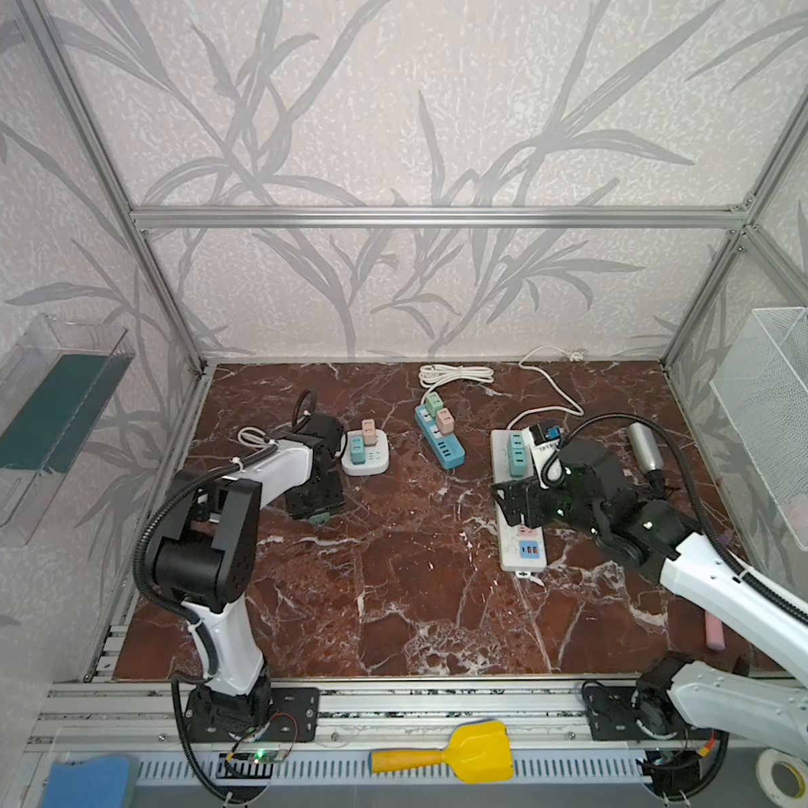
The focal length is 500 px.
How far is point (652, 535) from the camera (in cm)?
54.9
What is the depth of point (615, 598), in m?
0.88
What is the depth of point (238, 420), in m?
1.14
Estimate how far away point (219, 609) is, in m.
0.52
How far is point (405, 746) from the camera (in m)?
0.74
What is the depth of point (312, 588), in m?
0.89
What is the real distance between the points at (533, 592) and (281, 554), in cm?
46.7
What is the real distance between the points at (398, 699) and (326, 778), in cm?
14.4
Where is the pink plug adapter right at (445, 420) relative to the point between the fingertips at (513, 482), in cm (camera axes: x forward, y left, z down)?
23.3, 9.5, -9.4
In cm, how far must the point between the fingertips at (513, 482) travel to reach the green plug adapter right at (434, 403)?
31.7
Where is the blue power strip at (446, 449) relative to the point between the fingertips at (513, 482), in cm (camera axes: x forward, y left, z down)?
24.3, 9.3, -3.2
